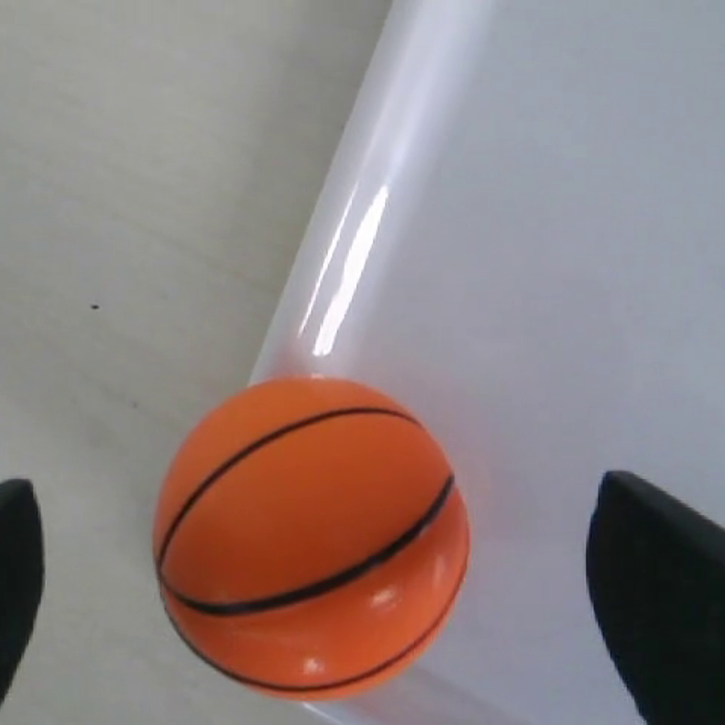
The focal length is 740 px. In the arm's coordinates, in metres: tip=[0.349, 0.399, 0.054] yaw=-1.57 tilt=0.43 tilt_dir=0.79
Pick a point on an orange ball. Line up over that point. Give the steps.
Orange ball: pixel (308, 532)
Going straight down, the gripper lands at: (314, 530)
Offset right in the picture ≈ 0.000 m
Offset up in the picture ≈ 0.001 m
Picture right, in the arm's axes = (cos(yaw), sin(yaw)) = (cos(-1.57), sin(-1.57)) = (0.001, -1.000)
Picture up, in the arm's axes = (-sin(yaw), cos(yaw)) = (1.000, 0.001)
Move = offset right × picture right + offset up × picture up = 0.000 × (0.001, -1.000) + 0.001 × (1.000, 0.001) = (0.001, 0.000) m
New position = tip + move = (0.349, 0.399) + (0.001, 0.000) = (0.350, 0.399) m
Length of the move = √(0.001² + 0.000²) = 0.001 m
Lined up before the move (within 0.02 m)? 0.001 < 0.02, so yes
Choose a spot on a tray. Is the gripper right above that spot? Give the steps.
Tray: pixel (623, 227)
Going straight down, the gripper lands at: (314, 530)
Offset right in the picture ≈ 0.048 m
Offset up in the picture ≈ 0.053 m
Picture right, in the arm's axes = (cos(yaw), sin(yaw)) = (cos(-1.57), sin(-1.57)) = (0.001, -1.000)
Picture up, in the arm's axes = (-sin(yaw), cos(yaw)) = (1.000, 0.001)
Move = offset right × picture right + offset up × picture up = 0.048 × (0.001, -1.000) + 0.053 × (1.000, 0.001) = (0.053, -0.048) m
New position = tip + move = (0.349, 0.399) + (0.053, -0.048) = (0.402, 0.351) m
Length of the move = √(0.053² + (-0.048)²) = 0.072 m
Lined up (within 0.02 m)? 0.072 ≥ 0.02, so no
